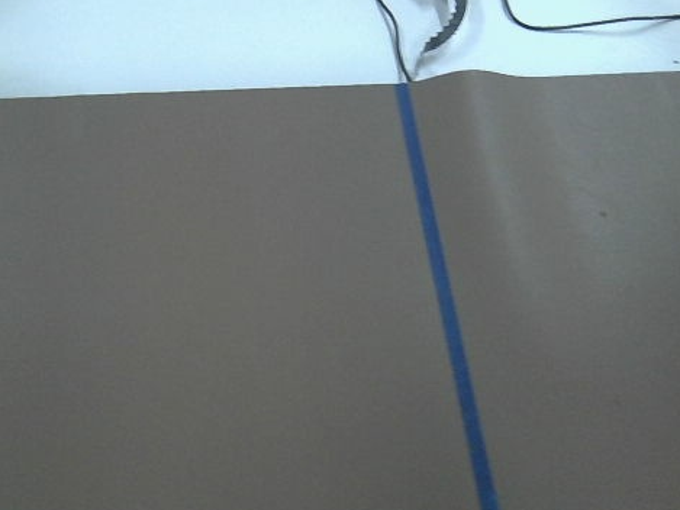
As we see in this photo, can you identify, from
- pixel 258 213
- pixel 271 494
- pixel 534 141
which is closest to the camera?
pixel 271 494

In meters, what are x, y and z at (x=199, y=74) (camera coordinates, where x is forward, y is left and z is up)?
(0.613, 0.130, 0.168)

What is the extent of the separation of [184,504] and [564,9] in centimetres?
58.8

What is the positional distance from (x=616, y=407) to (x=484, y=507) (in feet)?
0.333

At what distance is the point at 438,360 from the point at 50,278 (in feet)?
0.806

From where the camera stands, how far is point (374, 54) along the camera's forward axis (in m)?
0.640

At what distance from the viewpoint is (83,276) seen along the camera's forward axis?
16.41 inches

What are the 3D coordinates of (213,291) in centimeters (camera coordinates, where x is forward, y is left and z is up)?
(42.1, 7.9, -2.3)

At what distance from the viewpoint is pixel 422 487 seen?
38.6cm

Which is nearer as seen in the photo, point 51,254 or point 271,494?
point 271,494

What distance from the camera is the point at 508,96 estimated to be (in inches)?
19.65

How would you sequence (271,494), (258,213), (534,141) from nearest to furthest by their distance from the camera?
(271,494) → (258,213) → (534,141)

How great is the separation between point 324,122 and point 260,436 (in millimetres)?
220

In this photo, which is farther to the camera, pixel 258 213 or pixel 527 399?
pixel 258 213

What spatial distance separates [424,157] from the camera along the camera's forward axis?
472 millimetres

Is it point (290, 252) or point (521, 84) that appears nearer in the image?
point (290, 252)

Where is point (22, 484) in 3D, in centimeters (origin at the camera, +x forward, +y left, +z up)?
(36.7, 17.4, -12.6)

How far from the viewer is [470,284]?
437 millimetres

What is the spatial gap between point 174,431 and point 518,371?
20.6 centimetres

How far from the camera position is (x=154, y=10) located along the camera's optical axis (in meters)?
0.637

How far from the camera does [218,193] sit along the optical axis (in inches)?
17.63

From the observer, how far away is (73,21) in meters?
0.624

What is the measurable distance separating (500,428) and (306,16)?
434mm
